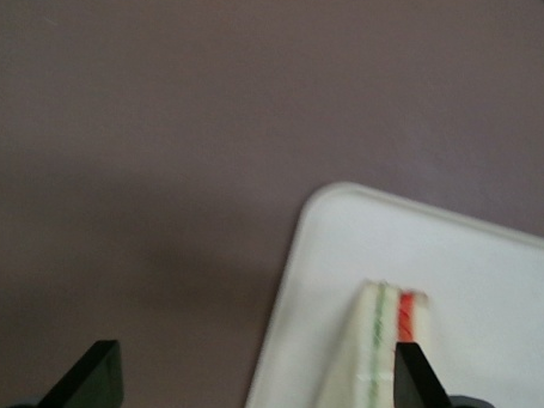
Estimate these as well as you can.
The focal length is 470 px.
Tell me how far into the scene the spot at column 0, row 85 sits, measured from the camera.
358 mm
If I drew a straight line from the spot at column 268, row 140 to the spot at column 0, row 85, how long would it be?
207 mm
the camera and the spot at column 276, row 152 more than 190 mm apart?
yes
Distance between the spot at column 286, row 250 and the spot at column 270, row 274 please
22 mm
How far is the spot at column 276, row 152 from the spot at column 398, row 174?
94 mm
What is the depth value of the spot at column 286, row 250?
353 mm
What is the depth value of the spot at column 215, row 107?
352 mm
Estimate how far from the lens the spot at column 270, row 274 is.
354 mm
